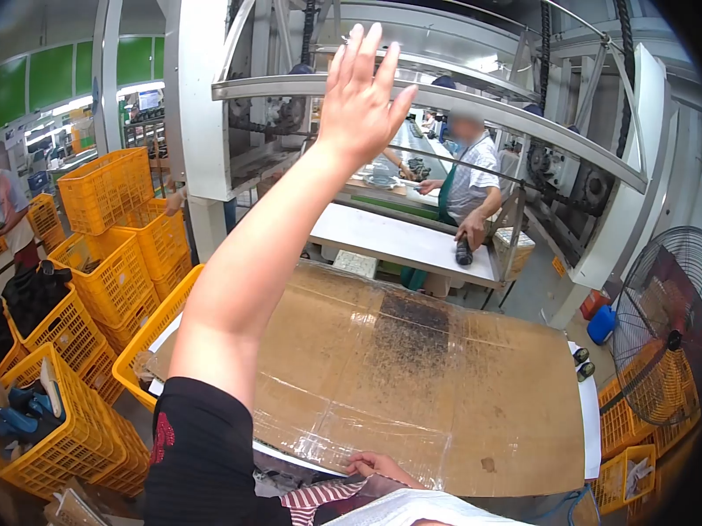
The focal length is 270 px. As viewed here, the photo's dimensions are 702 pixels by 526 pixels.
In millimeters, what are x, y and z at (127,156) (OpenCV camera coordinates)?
(-1548, -754, 1294)

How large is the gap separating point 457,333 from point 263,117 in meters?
0.97

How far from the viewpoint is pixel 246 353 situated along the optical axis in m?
0.22

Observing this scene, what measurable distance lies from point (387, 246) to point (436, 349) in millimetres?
373

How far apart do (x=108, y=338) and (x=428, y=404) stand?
184.8 centimetres

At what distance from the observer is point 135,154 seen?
131.7cm

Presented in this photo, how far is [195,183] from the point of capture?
53.2 centimetres

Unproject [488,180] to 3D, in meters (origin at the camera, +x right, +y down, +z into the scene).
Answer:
(0.631, -0.368, 1.073)

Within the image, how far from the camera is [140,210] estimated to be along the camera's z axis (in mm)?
1696

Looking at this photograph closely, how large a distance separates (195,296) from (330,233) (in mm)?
757

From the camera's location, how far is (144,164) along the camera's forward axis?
56.21 inches

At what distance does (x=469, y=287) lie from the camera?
2.39m

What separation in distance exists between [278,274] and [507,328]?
0.90 metres

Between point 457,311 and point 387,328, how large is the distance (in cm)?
29.5

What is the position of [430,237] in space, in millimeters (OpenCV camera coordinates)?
(302, -96, 996)

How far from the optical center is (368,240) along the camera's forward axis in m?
0.93

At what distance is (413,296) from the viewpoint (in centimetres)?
93.3

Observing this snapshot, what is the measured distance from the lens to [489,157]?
1.12m
